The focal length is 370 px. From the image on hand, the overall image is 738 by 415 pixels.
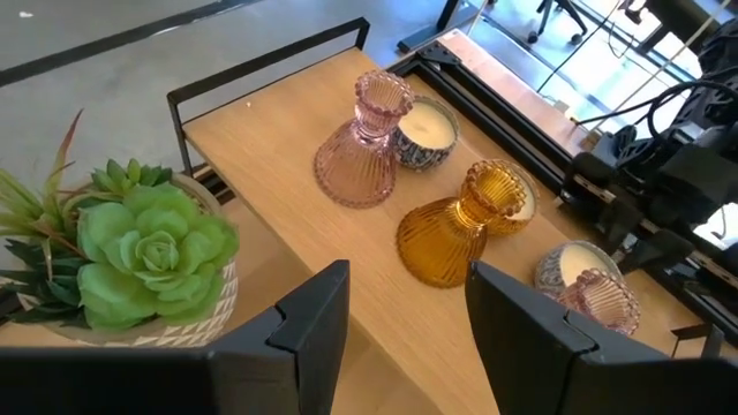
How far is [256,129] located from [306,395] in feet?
0.902

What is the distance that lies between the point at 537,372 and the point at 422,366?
20.0 centimetres

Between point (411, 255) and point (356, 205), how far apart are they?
58 mm

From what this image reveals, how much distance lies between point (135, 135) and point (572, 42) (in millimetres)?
2717

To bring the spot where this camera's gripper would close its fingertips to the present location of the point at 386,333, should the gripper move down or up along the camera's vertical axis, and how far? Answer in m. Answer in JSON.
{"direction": "down", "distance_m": 0.065}

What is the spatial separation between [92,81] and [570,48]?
2.739m

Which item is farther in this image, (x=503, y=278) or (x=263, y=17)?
(x=263, y=17)

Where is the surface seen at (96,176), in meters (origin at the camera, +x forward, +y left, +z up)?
(0.255, 0.190, 0.024)

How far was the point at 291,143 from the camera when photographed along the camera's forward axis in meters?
0.310

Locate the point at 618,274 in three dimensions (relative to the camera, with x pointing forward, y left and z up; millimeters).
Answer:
(300, -200, -52)

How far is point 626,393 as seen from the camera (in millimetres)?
47

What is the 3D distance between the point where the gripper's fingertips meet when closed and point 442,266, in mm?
173

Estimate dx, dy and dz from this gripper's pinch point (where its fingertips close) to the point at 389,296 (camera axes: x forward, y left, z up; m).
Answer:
(0.161, -0.002, -0.043)

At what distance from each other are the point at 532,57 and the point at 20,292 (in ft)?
8.702

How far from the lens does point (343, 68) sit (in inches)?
14.60

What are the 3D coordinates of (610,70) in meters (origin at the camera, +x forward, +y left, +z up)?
(2.499, -1.612, 0.950)

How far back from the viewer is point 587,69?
2435mm

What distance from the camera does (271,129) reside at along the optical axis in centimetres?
31.0

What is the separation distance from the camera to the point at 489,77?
671mm

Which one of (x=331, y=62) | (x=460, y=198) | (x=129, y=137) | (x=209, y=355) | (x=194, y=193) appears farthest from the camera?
(x=129, y=137)

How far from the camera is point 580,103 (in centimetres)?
222.9

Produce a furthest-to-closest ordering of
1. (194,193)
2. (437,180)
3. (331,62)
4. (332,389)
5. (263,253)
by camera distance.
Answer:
(263,253) > (331,62) > (437,180) > (194,193) > (332,389)

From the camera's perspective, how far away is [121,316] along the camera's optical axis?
215mm

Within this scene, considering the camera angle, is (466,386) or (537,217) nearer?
(466,386)

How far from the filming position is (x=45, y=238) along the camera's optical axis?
217 millimetres

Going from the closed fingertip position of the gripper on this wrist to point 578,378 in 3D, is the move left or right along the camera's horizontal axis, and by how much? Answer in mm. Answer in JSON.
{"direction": "right", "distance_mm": 21}

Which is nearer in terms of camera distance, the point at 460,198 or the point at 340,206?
the point at 460,198
